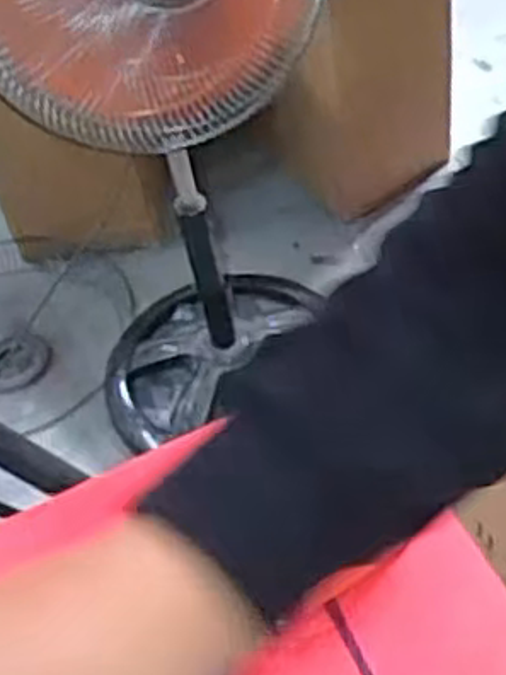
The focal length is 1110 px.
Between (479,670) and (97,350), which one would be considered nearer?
(479,670)

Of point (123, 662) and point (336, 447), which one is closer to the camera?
point (123, 662)

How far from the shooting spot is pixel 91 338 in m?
1.867

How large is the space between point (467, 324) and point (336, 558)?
0.270ft

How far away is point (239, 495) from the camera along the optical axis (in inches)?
13.05

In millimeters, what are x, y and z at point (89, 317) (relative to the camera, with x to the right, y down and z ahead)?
(-269, -32, 1864)

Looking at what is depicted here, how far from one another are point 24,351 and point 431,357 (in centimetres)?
159.2

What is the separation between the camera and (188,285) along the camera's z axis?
70.74 inches

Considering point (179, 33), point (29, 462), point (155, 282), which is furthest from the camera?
point (155, 282)

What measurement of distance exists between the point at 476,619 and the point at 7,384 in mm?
1405

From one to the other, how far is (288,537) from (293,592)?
17 mm

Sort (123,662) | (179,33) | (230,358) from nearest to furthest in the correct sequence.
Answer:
(123,662)
(179,33)
(230,358)

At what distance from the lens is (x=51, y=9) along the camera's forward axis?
1.104m

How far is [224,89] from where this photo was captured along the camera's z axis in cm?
119.8

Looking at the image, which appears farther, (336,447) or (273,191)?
(273,191)

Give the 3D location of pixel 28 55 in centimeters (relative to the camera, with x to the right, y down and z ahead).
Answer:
(-21.3, -26.9, 108.5)

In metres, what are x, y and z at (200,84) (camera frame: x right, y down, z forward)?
(-0.055, -0.266, 1.181)

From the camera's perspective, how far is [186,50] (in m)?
1.140

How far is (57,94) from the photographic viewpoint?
3.664 ft

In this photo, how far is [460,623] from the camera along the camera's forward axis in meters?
0.556

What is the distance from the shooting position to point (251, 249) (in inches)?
71.03

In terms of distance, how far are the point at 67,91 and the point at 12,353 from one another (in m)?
0.811

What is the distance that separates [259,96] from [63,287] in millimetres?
731
